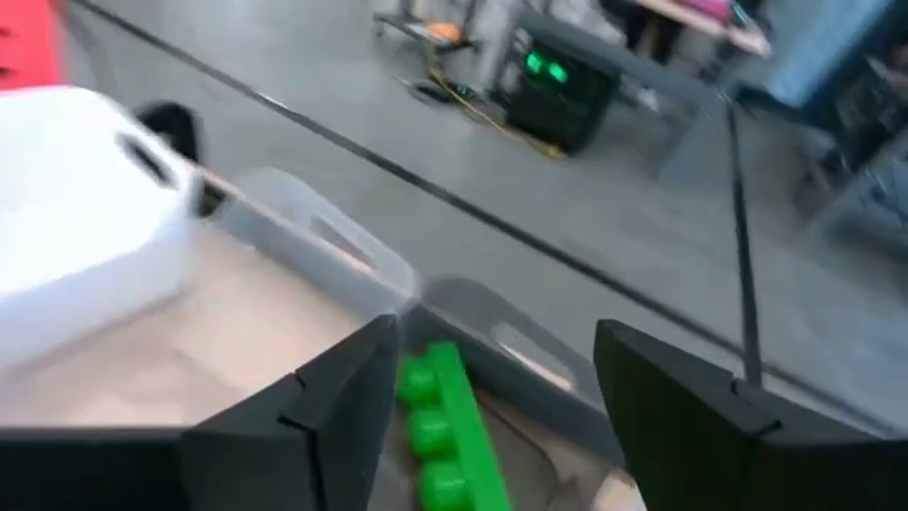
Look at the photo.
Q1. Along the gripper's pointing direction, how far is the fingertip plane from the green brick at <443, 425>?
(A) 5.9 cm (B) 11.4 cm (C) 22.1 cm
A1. B

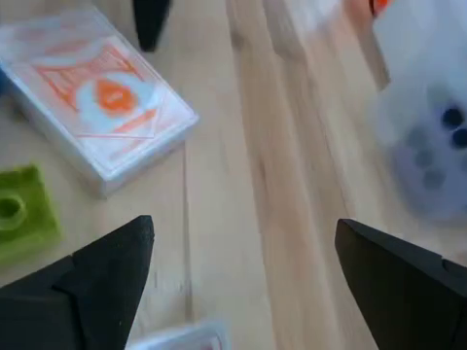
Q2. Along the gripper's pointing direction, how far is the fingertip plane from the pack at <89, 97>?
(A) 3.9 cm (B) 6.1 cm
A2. B

